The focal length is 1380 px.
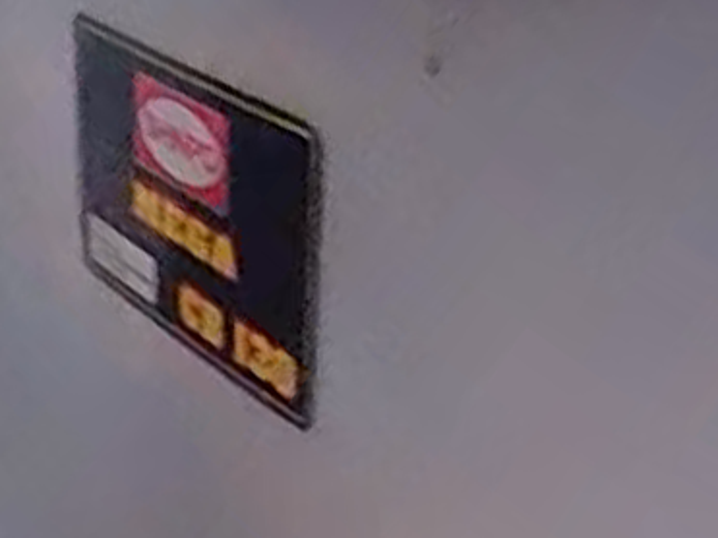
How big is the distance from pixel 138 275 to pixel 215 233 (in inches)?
1.69

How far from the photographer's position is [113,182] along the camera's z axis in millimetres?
332

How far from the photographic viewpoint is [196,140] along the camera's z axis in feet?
0.97

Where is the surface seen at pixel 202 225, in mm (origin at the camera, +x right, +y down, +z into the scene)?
(-35, -10, 304)

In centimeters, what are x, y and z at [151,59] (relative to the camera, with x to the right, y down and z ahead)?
(-4.6, -4.7, 30.3)

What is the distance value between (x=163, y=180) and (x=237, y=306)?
0.117 feet

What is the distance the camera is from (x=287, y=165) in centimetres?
27.0

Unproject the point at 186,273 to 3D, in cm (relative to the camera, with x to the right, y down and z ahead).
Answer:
(-3.9, 0.1, 31.3)

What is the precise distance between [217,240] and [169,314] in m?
0.03

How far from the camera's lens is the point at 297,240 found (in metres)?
0.27

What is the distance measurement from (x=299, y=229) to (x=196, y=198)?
1.52 inches

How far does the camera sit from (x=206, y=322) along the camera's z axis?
1.023 ft

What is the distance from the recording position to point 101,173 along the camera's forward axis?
1.103 feet

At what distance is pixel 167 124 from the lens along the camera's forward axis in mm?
304

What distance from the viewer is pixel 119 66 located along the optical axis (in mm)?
316

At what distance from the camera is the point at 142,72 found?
1.009 ft
